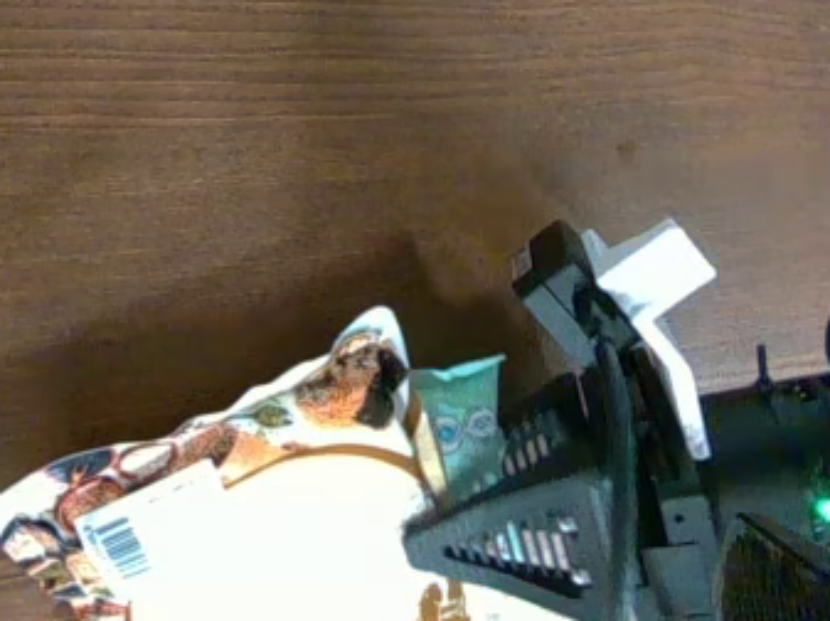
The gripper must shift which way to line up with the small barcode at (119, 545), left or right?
Left for the small barcode at (119, 545).
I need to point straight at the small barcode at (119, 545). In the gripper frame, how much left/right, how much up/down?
Go 0.069 meters to the left and 0.127 meters down.
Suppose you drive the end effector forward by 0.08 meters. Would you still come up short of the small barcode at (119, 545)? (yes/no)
yes
